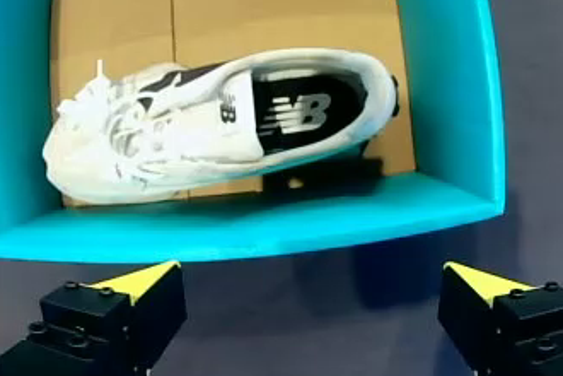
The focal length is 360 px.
Query: I'm curious how wide the shoe is.
[1] 52.4 centimetres
[2] 13.7 centimetres
[3] 7.0 centimetres
[4] 26.7 centimetres
Result: 3
Query: Which is the more faraway one, the shoe or the black insole?
[1] the black insole
[2] the shoe
Result: 1
